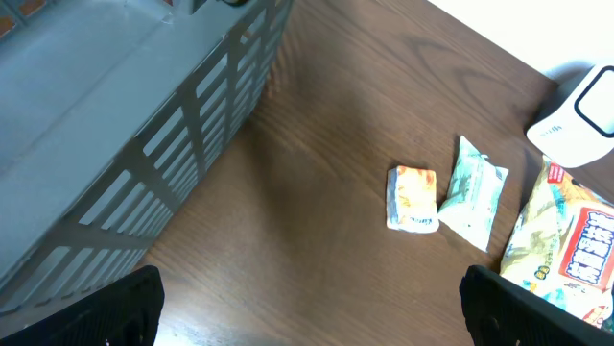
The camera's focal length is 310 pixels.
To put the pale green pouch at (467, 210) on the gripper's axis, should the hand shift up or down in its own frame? down
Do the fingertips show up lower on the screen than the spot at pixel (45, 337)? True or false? false
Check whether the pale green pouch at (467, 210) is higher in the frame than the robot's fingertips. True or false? true
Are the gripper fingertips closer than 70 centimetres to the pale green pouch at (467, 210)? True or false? true
